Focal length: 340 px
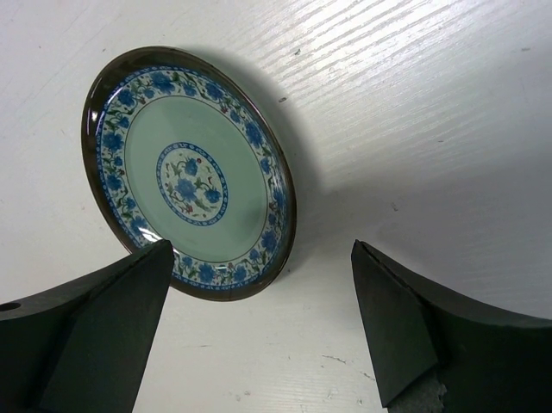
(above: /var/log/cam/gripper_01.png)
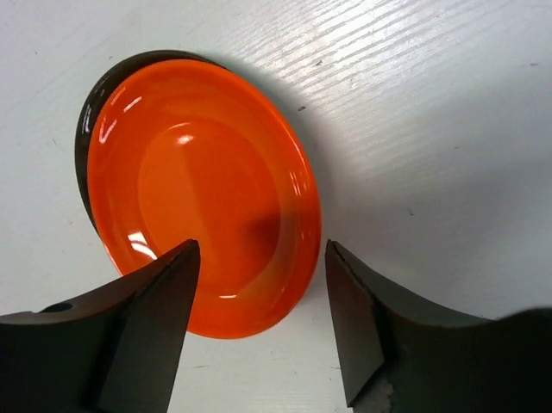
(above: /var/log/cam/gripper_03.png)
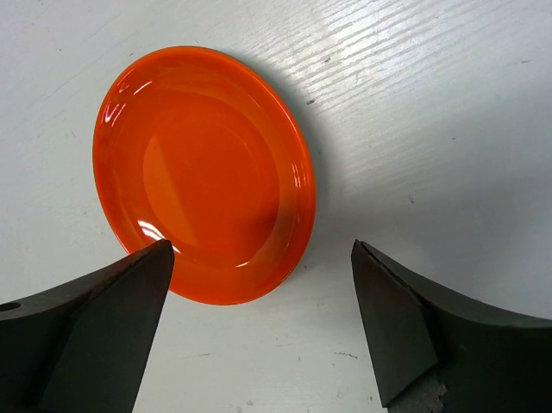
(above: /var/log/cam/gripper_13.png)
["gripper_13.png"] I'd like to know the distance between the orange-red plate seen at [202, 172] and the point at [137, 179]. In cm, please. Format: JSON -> {"answer_cm": 5.2}
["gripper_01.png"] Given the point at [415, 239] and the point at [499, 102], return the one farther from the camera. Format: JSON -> {"answer": "point at [415, 239]"}
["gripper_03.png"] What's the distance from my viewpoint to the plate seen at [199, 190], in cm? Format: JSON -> {"answer_cm": 19.5}
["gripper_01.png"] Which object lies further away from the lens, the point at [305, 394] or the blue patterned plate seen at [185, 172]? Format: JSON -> {"answer": "point at [305, 394]"}
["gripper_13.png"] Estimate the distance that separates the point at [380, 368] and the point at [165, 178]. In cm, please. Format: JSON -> {"answer_cm": 17.0}
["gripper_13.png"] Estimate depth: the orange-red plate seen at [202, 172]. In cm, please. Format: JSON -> {"answer_cm": 20.9}
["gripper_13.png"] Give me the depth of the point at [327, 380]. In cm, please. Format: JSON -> {"answer_cm": 23.4}
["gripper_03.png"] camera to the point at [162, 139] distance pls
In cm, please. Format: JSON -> {"answer_cm": 18.9}
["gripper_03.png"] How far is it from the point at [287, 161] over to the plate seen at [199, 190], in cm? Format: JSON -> {"answer_cm": 6.2}
